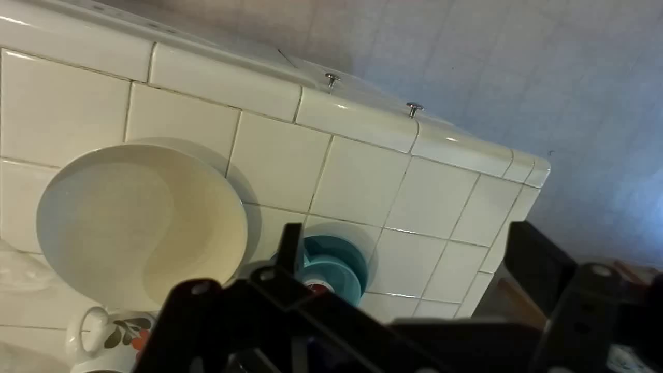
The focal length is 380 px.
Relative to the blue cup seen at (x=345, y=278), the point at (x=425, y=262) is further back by 9.6 cm.
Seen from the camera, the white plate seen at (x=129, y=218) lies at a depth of 44.2 cm.
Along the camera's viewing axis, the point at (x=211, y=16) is 115.4 cm out.
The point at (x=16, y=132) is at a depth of 38.7 cm.
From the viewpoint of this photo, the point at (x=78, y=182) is 40.1 cm away.
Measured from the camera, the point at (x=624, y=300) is 10.9 cm away.
